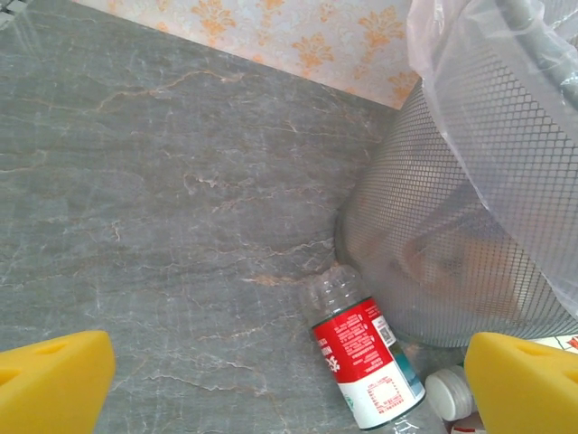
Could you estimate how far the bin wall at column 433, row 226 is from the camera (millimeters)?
around 249 millimeters
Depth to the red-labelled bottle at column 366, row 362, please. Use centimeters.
around 28.7 centimeters
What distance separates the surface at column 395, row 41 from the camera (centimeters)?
around 45.4 centimeters
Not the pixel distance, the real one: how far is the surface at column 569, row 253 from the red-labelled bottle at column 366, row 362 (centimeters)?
around 17.5 centimeters
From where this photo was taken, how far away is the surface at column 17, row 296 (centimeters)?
around 30.2 centimeters
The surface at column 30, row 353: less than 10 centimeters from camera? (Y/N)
Y
